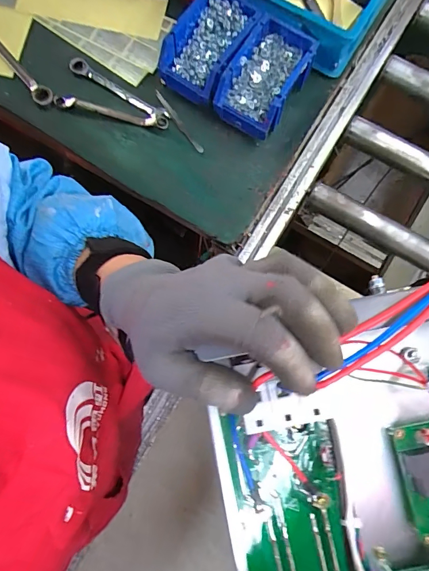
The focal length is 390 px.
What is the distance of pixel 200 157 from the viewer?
66.7cm

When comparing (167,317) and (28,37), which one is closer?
(167,317)

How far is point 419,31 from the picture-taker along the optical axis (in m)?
0.819

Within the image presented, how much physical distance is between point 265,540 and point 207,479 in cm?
27.2

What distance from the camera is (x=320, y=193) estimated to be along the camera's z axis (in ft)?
2.279

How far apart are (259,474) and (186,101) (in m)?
0.581

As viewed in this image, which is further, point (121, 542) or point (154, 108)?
point (154, 108)

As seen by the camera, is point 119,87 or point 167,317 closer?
point 167,317

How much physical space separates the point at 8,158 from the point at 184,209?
1.065ft

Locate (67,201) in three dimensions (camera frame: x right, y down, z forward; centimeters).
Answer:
(-12.0, -6.7, 33.2)

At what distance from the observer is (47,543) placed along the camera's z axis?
0.232m

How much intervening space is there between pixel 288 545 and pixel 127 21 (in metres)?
0.819

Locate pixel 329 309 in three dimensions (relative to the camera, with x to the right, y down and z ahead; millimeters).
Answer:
(62, 13, 212)

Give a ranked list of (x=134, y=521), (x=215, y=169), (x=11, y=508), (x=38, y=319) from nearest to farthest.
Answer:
1. (x=11, y=508)
2. (x=38, y=319)
3. (x=134, y=521)
4. (x=215, y=169)

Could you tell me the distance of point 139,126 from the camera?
26.19 inches

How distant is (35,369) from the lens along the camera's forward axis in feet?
0.801

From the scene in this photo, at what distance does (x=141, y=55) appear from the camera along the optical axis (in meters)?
0.700

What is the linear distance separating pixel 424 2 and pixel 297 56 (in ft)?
1.036

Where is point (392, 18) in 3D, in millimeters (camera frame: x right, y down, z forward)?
(318, -474, 748)

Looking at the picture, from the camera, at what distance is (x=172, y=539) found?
0.533 m

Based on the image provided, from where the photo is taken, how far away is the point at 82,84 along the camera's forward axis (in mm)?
685

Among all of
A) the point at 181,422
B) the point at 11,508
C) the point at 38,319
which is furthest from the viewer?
the point at 181,422

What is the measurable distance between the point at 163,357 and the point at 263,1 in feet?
2.079
